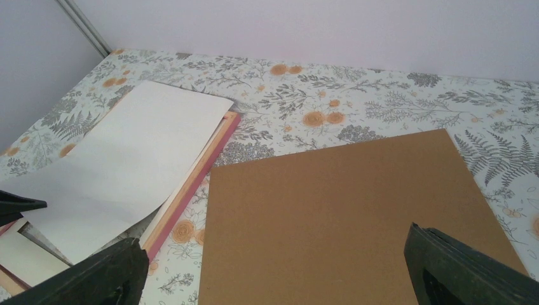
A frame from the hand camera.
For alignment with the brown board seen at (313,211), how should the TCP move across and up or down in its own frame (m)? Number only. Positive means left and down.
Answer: (-0.055, 0.181)
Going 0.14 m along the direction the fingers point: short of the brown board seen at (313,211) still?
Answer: yes
